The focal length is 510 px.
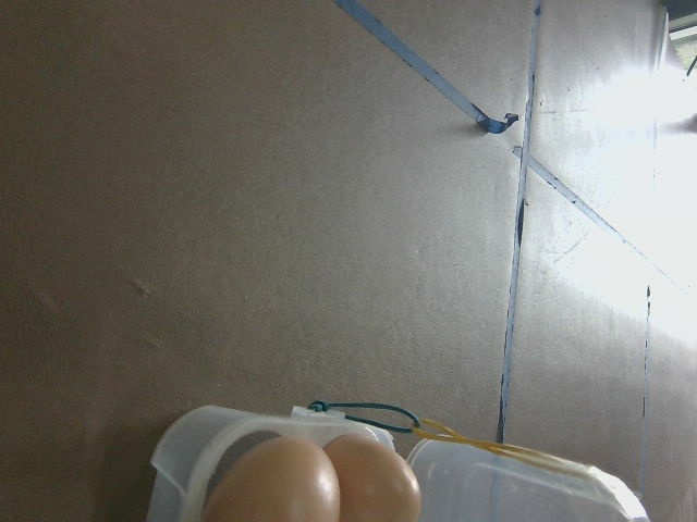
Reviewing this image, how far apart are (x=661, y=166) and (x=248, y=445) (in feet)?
2.658

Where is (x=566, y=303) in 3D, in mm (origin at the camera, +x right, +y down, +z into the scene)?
(205, 38, 478)

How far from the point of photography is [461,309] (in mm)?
339

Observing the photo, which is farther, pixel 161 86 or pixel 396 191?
pixel 396 191

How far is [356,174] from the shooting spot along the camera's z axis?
0.267m

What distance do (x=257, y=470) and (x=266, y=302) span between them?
0.078 meters

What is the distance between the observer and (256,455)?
165 millimetres

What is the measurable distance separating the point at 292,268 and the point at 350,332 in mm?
50

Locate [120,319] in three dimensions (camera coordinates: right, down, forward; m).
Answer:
(-0.079, 0.019, 0.175)

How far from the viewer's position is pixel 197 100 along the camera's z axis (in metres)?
0.199

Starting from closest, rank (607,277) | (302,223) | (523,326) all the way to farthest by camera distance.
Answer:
1. (302,223)
2. (523,326)
3. (607,277)

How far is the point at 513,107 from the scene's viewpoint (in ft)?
1.324

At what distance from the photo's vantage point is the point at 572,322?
0.486 m

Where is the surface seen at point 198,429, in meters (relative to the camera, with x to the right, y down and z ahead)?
(-0.054, 0.060, 0.183)

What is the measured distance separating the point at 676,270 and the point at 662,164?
185mm

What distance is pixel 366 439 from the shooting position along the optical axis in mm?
189

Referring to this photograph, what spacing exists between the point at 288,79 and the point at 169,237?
95 mm

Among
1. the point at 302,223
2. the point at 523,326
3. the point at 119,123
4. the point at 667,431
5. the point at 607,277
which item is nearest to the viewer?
the point at 119,123

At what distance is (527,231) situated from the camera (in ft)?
1.368

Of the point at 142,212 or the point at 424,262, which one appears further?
the point at 424,262

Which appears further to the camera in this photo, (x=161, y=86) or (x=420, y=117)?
(x=420, y=117)

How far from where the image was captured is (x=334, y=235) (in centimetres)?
25.3

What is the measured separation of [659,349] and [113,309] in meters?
0.788
